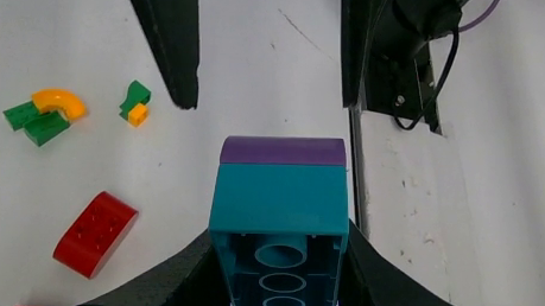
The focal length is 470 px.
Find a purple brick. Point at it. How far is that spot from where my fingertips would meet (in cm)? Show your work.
Where the fingertips would meet: pixel (284, 225), depth ≈ 14.9 cm
Purple brick: pixel (240, 150), depth ≈ 11.6 cm
Forward = object depth - fingertip depth = 11.6 - 14.9 = -3.3 cm
Right of the fingertips ≈ -1.0 cm
Down from the fingertips ≈ -2.3 cm
Straight-line distance = sqrt(forward^2 + right^2 + down^2) = sqrt((-3.3)^2 + (-1.0)^2 + (-2.3)^2) = 4.1 cm
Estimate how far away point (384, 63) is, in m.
0.558
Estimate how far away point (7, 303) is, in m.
0.336
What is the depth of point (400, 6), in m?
0.492
